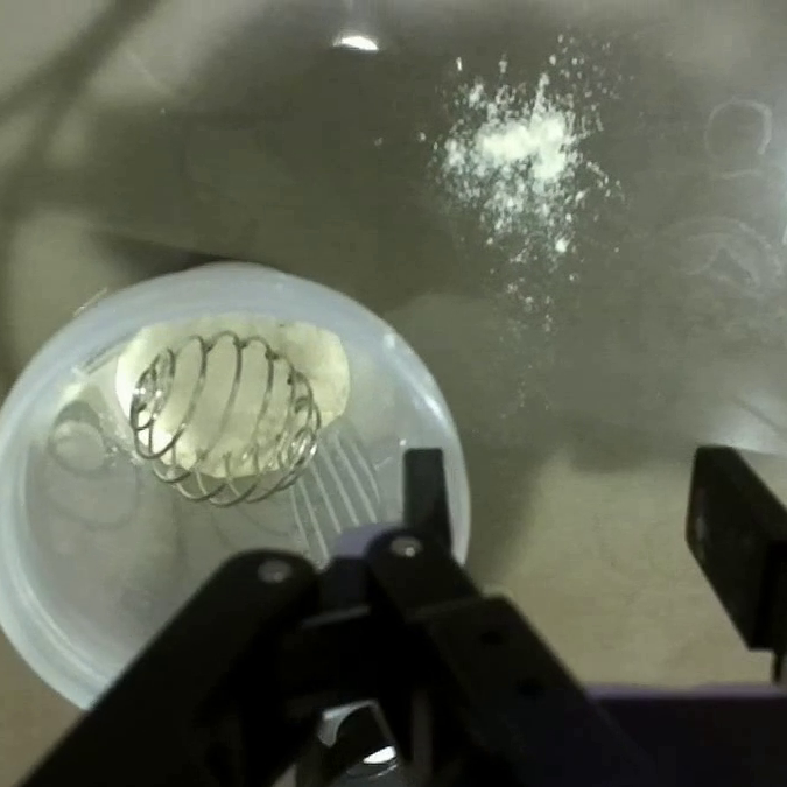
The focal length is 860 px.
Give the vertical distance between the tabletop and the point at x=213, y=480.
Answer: About 2.3 centimeters.
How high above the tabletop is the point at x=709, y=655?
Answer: About 0.0 centimeters.
